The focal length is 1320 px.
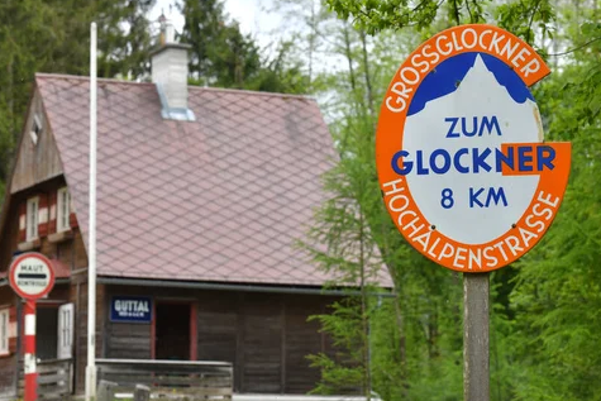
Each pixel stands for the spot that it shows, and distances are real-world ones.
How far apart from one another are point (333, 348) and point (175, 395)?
723cm

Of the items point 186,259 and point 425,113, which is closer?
point 425,113

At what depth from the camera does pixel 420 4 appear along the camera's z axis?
462 inches

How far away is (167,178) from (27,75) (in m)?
17.9

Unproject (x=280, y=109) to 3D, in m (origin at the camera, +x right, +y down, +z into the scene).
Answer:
(-0.55, -2.46, 35.81)

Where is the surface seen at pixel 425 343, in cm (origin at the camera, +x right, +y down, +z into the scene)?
(390, 445, 4110)

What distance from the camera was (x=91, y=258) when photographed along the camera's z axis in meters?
27.6

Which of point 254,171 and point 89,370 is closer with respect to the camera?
point 89,370

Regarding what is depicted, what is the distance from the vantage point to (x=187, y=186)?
32.5m

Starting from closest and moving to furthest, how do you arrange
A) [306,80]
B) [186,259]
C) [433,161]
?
[433,161]
[186,259]
[306,80]

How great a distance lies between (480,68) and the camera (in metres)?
6.71

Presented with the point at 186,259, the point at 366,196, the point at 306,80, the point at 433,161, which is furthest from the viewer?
the point at 306,80

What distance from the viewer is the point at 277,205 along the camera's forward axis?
108ft

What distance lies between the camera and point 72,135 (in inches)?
1262

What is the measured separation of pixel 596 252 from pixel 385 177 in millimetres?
9317

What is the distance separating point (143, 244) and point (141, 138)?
12.9 feet

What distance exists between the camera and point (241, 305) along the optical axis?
31.0 metres

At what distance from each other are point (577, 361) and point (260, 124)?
63.4 ft

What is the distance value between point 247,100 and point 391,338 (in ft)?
27.4

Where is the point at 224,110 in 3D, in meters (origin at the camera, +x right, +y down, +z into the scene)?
(-2.01, -2.38, 35.10)

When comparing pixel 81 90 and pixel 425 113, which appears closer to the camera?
pixel 425 113

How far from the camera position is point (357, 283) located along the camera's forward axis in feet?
81.9

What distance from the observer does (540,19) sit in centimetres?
1217
